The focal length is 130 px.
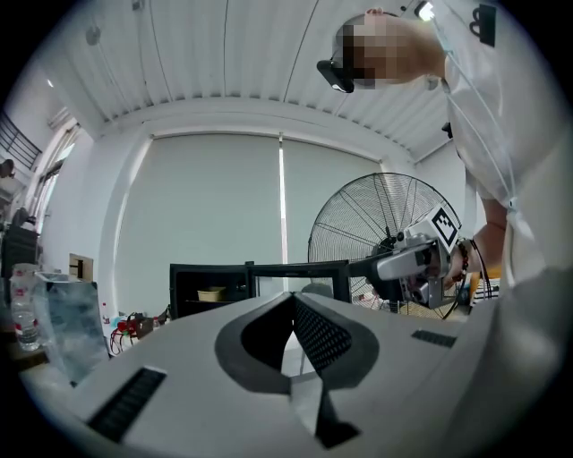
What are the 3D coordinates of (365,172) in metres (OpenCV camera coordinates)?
(1.146, -0.820, 1.767)

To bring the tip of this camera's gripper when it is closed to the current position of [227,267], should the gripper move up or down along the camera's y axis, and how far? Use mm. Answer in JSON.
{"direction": "down", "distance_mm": 118}

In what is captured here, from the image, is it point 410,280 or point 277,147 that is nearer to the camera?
point 410,280

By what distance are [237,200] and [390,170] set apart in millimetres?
2300

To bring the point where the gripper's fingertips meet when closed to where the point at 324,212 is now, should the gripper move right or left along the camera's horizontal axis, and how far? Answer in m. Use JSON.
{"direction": "right", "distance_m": 0.168}

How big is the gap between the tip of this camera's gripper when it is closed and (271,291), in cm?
41.4

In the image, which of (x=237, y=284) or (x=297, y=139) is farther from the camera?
(x=297, y=139)

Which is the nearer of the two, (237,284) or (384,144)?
(237,284)

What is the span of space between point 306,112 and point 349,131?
67.7 centimetres

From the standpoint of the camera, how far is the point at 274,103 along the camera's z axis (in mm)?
1307

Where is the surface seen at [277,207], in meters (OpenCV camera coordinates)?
(-0.111, -0.190, 1.314)

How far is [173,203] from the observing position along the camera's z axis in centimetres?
107.1

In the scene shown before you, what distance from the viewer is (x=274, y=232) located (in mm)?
1253

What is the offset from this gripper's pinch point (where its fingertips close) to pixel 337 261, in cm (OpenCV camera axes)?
(11.5, 3.4, 21.6)

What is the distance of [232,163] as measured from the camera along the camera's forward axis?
1.308 metres

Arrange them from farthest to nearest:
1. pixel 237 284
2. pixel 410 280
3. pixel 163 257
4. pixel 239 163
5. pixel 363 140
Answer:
1. pixel 363 140
2. pixel 239 163
3. pixel 163 257
4. pixel 237 284
5. pixel 410 280

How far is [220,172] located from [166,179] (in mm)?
604

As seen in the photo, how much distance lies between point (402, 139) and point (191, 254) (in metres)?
3.437

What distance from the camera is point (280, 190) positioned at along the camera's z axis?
1.367m

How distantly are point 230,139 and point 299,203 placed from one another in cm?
113.9

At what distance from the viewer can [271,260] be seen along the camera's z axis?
1188mm

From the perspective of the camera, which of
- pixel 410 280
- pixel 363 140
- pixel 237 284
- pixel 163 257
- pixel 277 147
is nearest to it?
pixel 410 280

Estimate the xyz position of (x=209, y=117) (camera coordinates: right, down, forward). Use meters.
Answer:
(-0.943, -1.308, 1.207)

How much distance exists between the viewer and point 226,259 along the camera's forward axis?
109.6cm

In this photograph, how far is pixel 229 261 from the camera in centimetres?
110.0

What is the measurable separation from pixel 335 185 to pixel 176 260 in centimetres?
184.1

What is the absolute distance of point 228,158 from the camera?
1.310m
